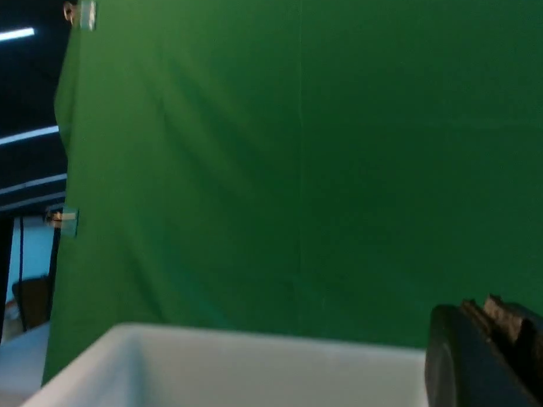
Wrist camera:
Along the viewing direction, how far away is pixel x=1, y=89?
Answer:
Roughly 905 millimeters
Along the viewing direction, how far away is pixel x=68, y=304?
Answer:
Roughly 726 millimeters
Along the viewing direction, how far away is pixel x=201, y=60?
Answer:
Roughly 717 millimeters
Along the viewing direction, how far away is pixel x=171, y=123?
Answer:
Roughly 720 millimeters
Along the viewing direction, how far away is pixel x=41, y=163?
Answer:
Roughly 941 millimeters
